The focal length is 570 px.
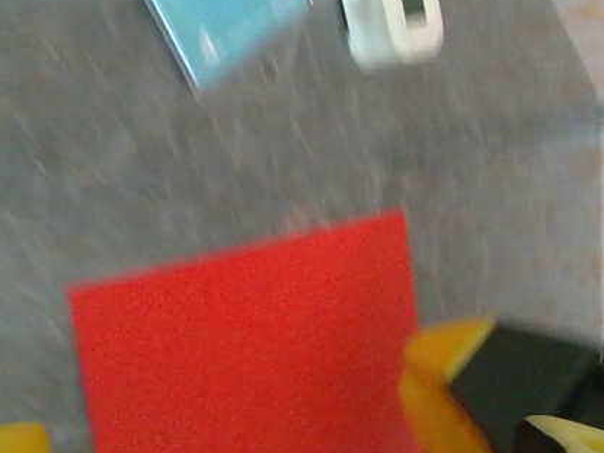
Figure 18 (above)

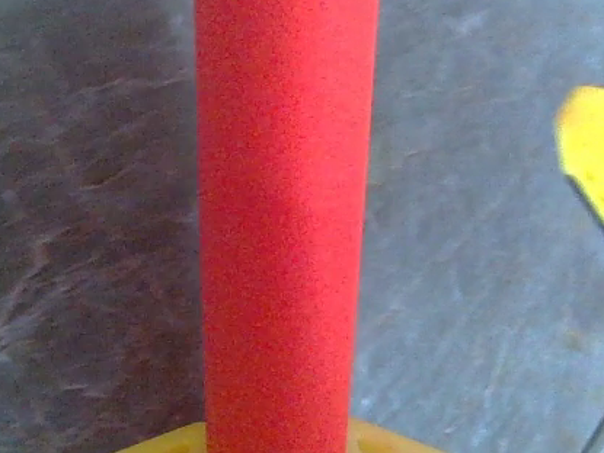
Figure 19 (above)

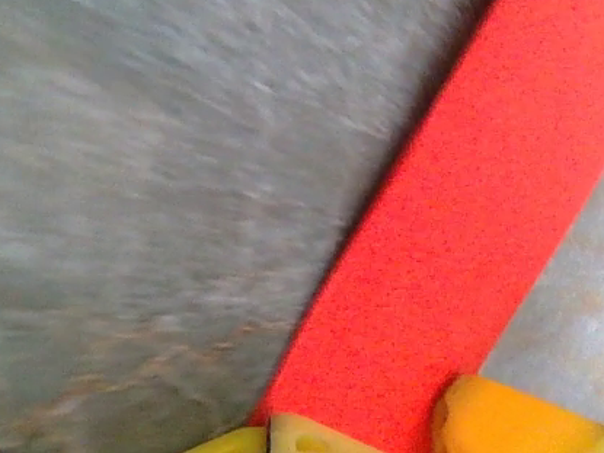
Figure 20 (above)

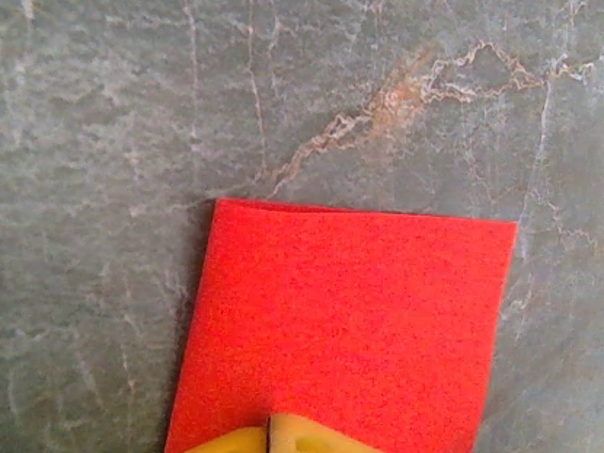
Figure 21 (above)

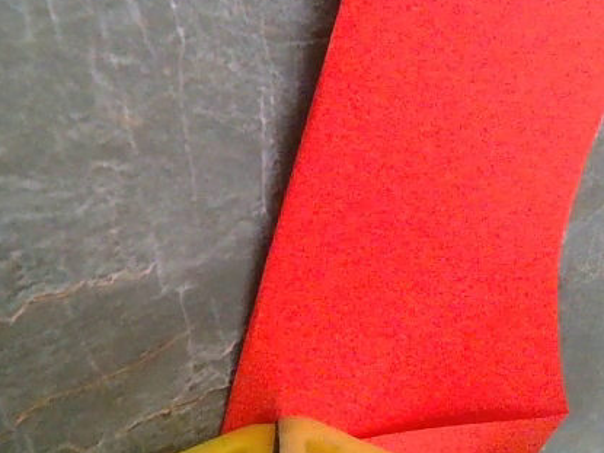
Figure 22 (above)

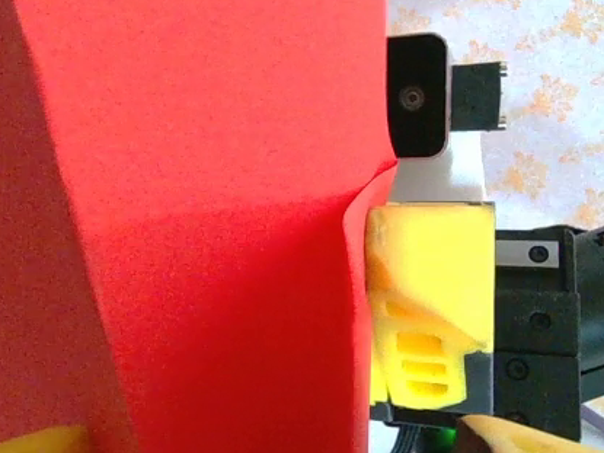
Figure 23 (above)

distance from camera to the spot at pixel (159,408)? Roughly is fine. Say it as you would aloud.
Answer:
eight centimetres
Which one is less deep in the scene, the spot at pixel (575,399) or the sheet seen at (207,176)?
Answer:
the sheet seen at (207,176)
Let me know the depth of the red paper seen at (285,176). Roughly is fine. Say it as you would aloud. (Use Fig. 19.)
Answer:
five centimetres
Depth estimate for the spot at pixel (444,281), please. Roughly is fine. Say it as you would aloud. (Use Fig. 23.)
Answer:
twelve centimetres
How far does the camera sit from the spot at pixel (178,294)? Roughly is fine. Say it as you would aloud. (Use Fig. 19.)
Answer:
fifteen centimetres
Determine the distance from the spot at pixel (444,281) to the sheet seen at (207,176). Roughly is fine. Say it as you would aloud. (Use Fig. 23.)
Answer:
six centimetres
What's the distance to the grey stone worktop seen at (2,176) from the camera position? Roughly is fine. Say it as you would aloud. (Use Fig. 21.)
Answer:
six centimetres
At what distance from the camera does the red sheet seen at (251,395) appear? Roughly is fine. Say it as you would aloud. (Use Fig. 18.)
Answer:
twenty-one centimetres
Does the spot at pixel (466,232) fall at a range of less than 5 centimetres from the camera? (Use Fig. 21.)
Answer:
no
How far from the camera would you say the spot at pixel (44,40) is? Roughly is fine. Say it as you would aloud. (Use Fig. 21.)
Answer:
six centimetres
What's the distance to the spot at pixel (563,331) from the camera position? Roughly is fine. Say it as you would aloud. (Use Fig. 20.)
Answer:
twenty-six centimetres
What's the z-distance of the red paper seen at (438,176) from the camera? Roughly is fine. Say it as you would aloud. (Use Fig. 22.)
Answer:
ten centimetres
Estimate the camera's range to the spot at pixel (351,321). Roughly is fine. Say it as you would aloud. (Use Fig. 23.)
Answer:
eleven centimetres
